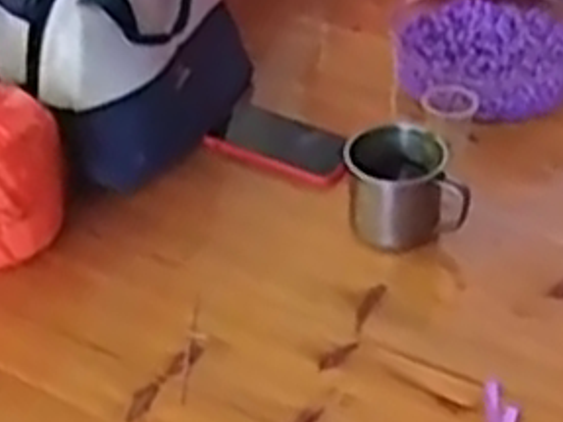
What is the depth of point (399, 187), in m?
1.04
